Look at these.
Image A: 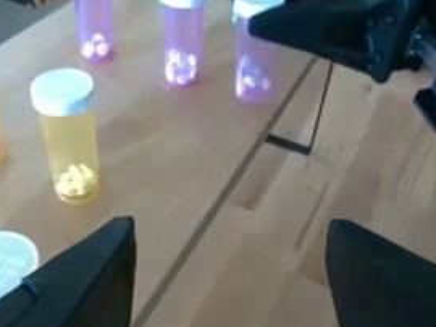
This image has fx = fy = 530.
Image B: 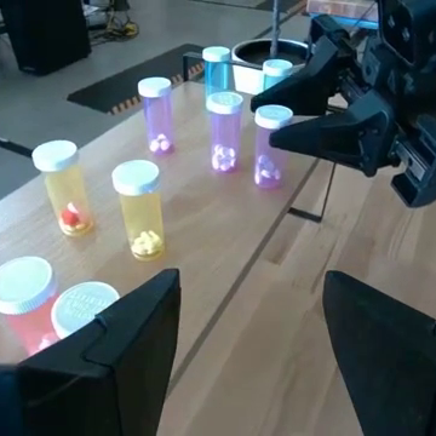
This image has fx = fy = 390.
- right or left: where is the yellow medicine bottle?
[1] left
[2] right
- 1
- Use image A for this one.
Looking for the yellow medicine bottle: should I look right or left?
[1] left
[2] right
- 1
